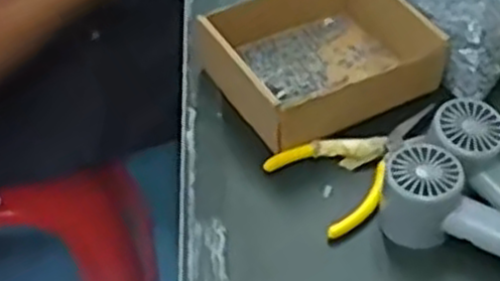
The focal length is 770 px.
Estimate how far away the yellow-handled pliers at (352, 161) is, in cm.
60.0
